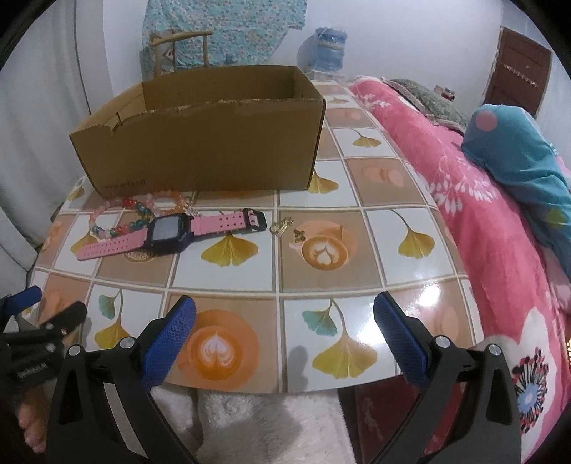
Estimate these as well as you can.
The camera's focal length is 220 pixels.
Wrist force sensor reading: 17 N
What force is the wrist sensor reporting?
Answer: 17 N
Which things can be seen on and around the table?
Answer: Brown box, watch, bracelets, small trinkets, chair, water bottle, bed, pillow
Depth of the point at (311, 186) from the viewer in centimeters?
Answer: 27.7 cm
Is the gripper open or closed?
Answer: The gripper is open, with its two black jaws spread apart.
what's the real distance the table at (357, 250) to the open cardboard box at (213, 139)
Report lengths in centimeters.
Answer: 18.7 cm
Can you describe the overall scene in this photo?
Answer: A black gripper reaches over a table with a tiled pattern of flowers and leaves, where a watch, some bracelets and small trinkets lie in front of a brown box. A bed with pink floral bedding and a teal pillow is on the right. Behind the table are a chair, a water bottle and a patterned curtain.
